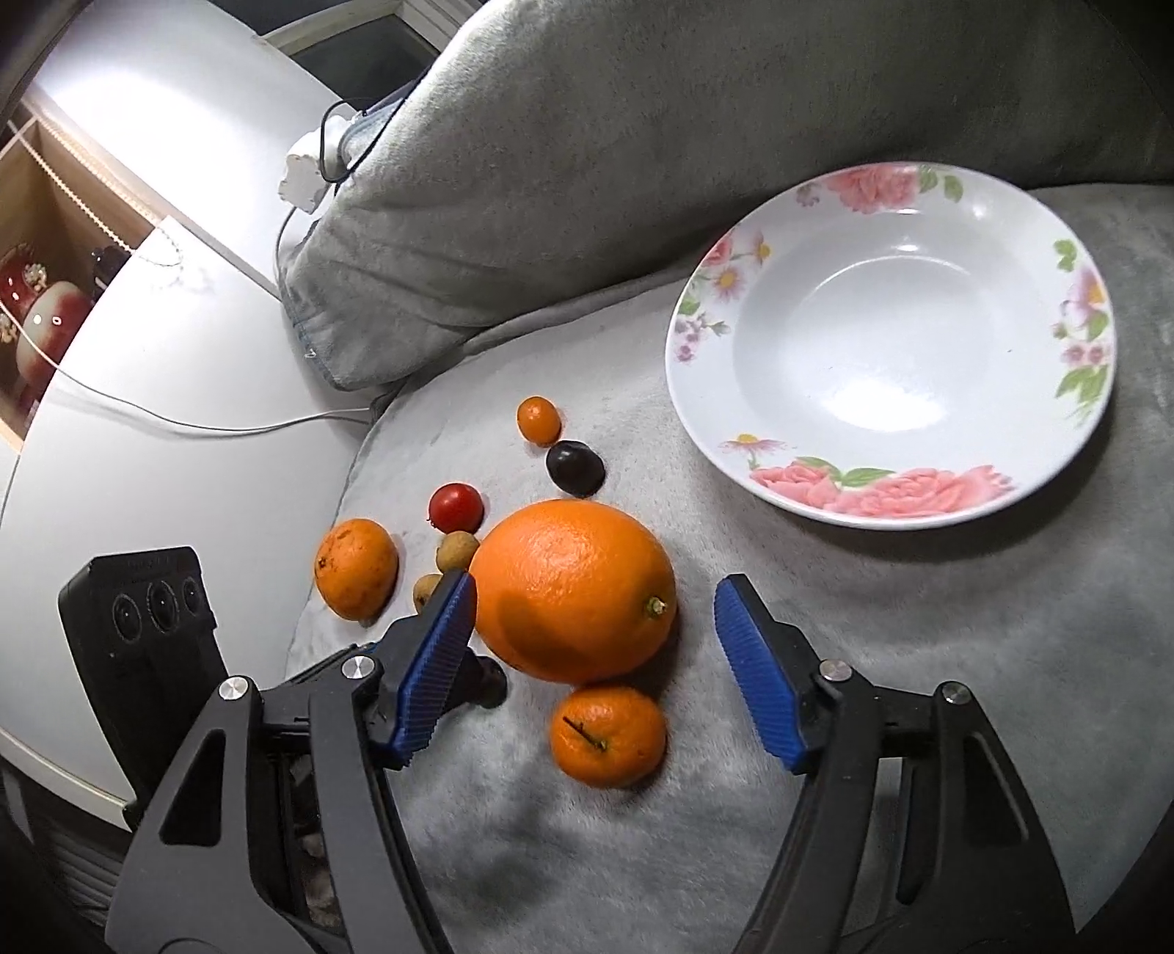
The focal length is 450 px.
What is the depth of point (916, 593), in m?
0.10
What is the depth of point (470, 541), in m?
0.24
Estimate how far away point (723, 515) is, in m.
0.16
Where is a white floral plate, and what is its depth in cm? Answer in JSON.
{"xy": [894, 349], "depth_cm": 13.9}
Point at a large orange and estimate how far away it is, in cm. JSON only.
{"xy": [577, 588], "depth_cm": 12.4}
